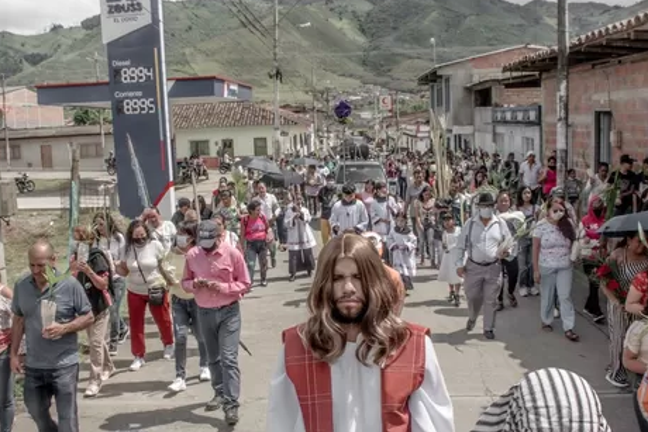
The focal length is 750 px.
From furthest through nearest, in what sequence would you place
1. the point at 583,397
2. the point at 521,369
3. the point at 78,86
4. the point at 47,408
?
the point at 78,86, the point at 521,369, the point at 47,408, the point at 583,397

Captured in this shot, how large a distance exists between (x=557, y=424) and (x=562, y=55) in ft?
39.0

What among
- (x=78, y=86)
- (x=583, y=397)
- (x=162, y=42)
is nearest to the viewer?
(x=583, y=397)

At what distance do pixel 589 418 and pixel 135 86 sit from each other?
1071cm

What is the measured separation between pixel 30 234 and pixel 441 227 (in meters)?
11.2

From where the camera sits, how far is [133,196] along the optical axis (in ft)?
40.1

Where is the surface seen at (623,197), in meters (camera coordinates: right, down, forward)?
(4.09, -0.25, 10.12)

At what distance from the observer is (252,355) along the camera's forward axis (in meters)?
8.03

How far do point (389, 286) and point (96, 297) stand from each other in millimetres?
4564

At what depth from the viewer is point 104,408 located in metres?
6.63

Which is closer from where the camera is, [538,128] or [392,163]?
[538,128]

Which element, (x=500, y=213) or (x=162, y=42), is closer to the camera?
(x=500, y=213)

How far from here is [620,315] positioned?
19.1 feet

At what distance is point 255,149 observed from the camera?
49.3m

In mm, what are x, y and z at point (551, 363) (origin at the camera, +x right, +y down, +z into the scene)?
(2232, 1450, 7332)

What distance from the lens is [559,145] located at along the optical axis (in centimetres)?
1316

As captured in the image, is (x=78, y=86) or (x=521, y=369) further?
(x=78, y=86)

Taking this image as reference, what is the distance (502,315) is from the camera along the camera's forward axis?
9.38m

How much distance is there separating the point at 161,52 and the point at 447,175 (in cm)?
615

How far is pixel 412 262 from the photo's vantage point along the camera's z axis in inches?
416

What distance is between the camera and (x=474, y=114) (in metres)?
34.0

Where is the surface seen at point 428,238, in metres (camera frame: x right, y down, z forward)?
(1.83, 0.39, 12.98)

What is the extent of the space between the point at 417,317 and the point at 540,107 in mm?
12094
